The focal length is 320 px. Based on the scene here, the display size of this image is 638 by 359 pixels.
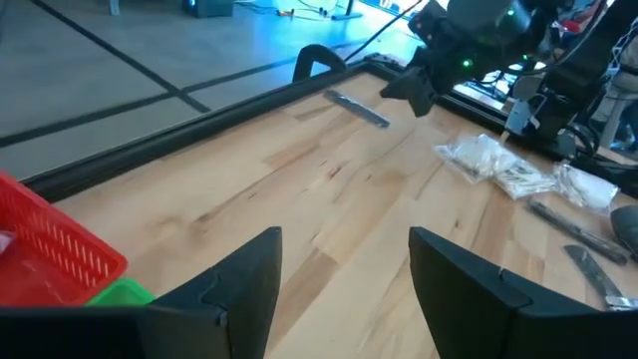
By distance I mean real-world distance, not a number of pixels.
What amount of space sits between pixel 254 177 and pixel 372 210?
0.455ft

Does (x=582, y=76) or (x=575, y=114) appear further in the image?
(x=575, y=114)

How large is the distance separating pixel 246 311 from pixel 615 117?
7.464 feet

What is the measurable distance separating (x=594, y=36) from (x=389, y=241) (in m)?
0.455

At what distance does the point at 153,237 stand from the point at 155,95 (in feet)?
6.733

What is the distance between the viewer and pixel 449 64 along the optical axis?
1.339 ft

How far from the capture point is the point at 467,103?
66.9 cm

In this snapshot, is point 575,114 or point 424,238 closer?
point 424,238

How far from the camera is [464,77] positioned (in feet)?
1.347

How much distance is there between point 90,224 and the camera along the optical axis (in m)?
0.272

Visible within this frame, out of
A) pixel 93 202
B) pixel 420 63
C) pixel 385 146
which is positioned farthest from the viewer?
pixel 385 146

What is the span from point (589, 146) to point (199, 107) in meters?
1.971

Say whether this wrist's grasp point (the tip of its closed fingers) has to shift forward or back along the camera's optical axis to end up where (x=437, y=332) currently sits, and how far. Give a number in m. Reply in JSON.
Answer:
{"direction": "back", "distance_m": 0.023}

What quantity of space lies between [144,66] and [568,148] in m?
2.534

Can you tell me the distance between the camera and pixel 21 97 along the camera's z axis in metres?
1.724

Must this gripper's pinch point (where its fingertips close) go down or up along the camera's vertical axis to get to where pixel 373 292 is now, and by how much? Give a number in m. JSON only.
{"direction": "down", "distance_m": 0.079}

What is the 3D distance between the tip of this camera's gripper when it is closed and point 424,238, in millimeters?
25

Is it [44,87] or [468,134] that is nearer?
[468,134]

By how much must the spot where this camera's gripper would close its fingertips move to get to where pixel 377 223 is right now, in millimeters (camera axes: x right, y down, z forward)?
(51, 26, 244)

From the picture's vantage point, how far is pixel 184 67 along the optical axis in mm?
2407

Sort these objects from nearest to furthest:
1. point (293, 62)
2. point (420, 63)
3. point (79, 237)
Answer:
point (79, 237) → point (420, 63) → point (293, 62)

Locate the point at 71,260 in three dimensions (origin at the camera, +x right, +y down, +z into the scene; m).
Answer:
(-0.171, 0.054, 0.219)

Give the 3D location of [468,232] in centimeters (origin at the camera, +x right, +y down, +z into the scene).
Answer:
(17.2, 5.9, 37.5)

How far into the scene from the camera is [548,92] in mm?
551

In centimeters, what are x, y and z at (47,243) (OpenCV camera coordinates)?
(-19.3, 4.3, 22.5)

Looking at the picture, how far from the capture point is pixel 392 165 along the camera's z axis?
0.449 metres

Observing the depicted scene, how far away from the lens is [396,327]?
10.46 inches
